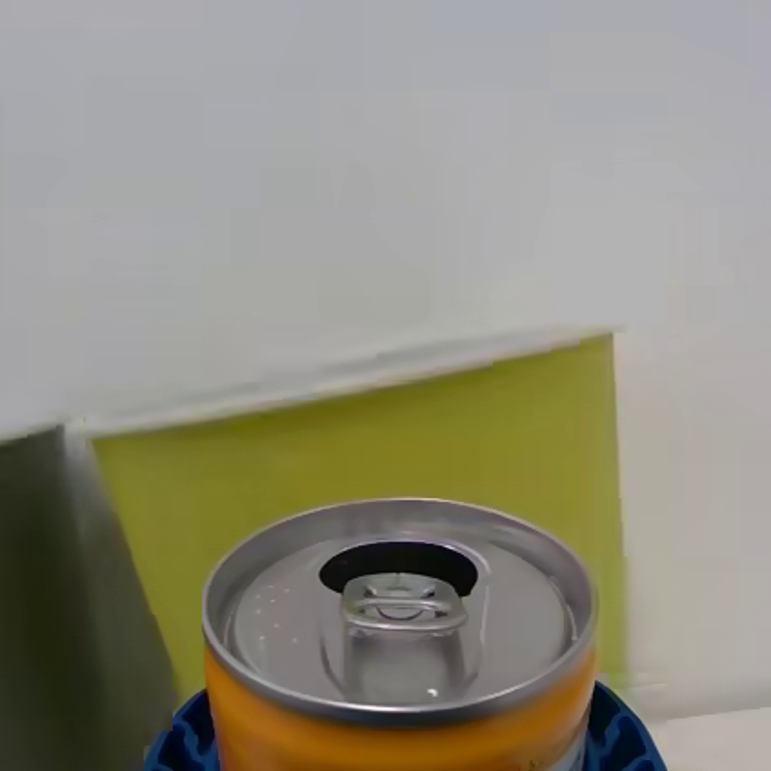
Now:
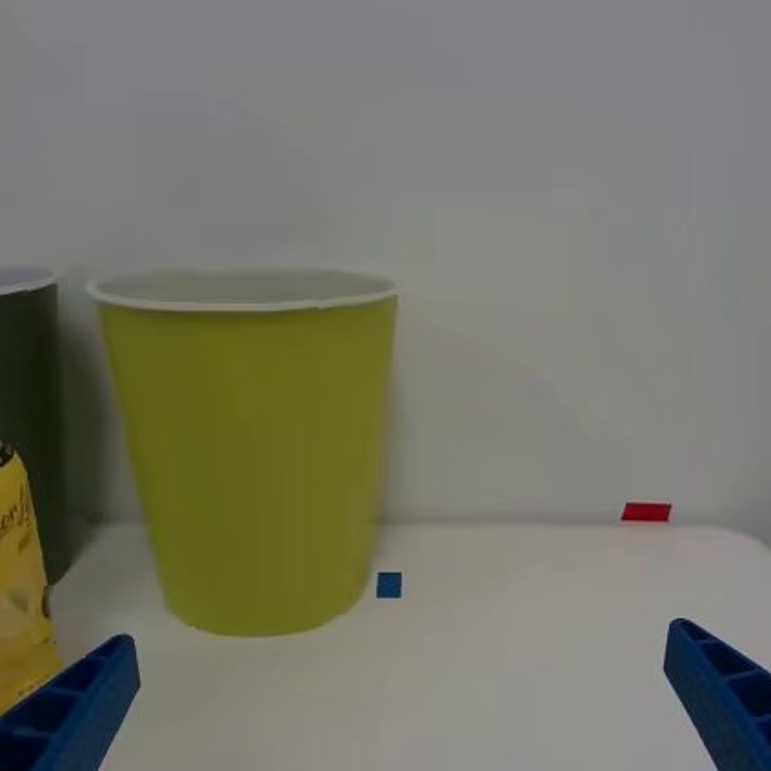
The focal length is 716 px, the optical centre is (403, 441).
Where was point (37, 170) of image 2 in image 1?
[36, 301]
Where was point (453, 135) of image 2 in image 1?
[624, 100]
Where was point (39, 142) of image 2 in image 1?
[33, 263]
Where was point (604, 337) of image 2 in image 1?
out of view
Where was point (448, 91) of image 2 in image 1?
[603, 36]
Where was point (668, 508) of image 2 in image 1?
out of view
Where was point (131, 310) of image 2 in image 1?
[128, 463]
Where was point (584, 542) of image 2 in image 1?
out of view
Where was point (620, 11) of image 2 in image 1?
out of view
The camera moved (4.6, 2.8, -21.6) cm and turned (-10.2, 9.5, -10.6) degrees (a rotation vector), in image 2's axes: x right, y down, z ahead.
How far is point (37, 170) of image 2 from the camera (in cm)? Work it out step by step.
In image 1: (36, 301)
Lens distortion: small
Corrected for the turn = (36, 301) rotated by (10.2, -9.5, 10.6) degrees = (-108, 48)
Disparity in x = -108 - 37 = -145 px
Pixels from centre = -108 - 403 = -511 px
Depth = (focal length * move right - pixels from centre * move ahead) / disparity = (716 * 4.6 - (-511) * (-21.6)) / (-145) = (3293.6 - 11037.6) / (-145) = -7744 / (-145) = 53.4 cm
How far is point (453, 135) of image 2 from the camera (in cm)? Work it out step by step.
In image 1: (624, 100)
Lens distortion: small
Corrected for the turn = (624, 100) rotated by (10.2, -9.5, 10.6) degrees = (588, -11)
Disparity in y = -11 - 135 = -146 px
Pixels from centre = -11 - 441 = -452 px
Depth = (focal length * move down - pixels from centre * move ahead) / disparity = (716 * 2.8 - (-452) * (-21.6)) / (-146) = (2004.8 - 9763.2) / (-146) = -7758.4 / (-146) = 53.1 cm
